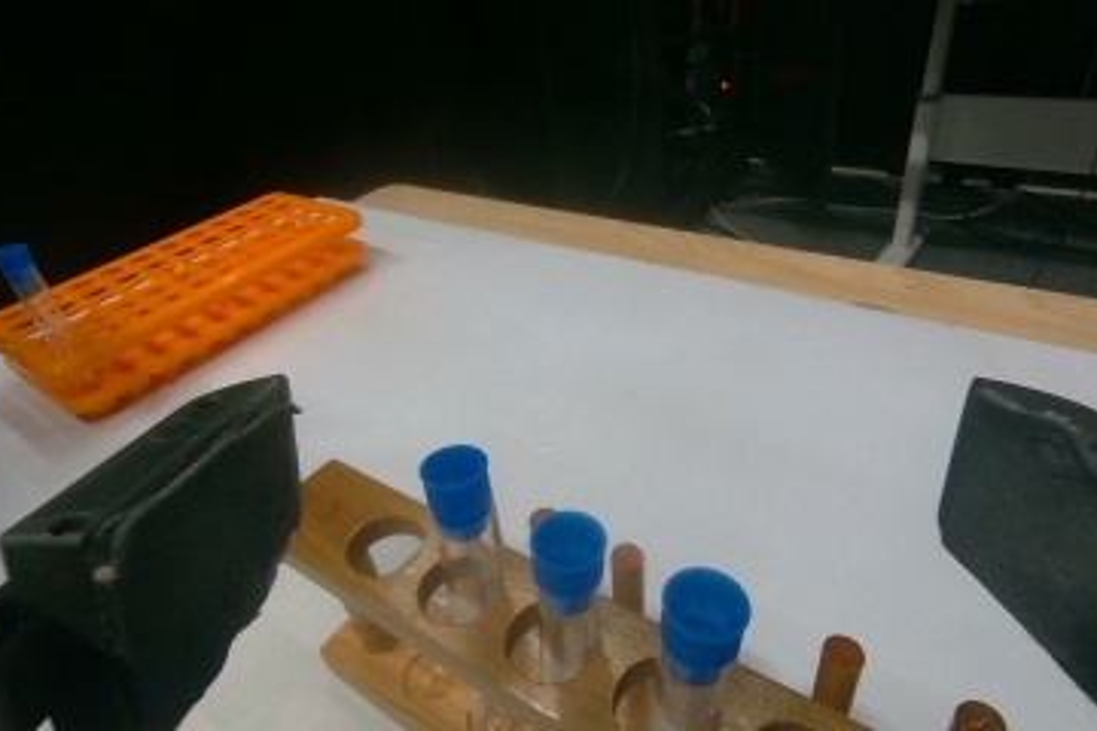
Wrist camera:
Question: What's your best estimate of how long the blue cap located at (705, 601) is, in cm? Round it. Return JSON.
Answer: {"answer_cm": 2}

